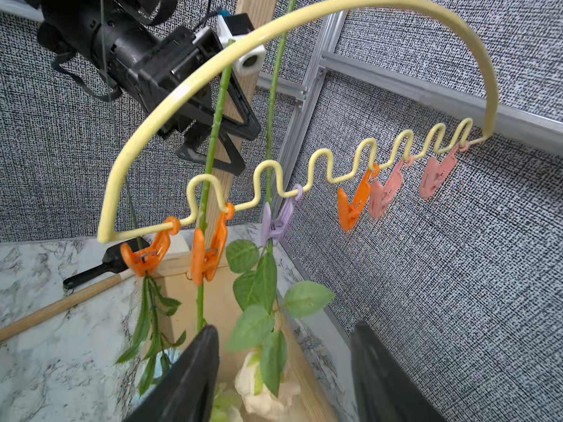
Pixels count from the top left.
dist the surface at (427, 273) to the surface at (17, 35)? 76.2 cm.
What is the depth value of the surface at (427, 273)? 42.0 cm.
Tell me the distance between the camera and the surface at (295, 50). 55.5 cm.
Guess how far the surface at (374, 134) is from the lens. 49.9 cm.
